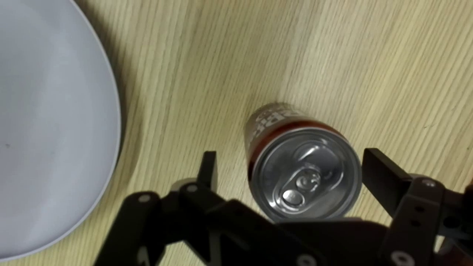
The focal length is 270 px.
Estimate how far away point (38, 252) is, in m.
0.253
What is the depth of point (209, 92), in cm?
22.6
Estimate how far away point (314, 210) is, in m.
0.136
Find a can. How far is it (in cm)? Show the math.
Position in the image: (304, 165)
Edges: (247, 164), (356, 156)
Span in pixels = √((356 - 247)² + (164 - 156)²) = 109 px
Actual span ≈ 5.4 cm
Distance from the camera = focal length · actual span / span in pixels = 270 · 5.4 / 109 = 13.4 cm
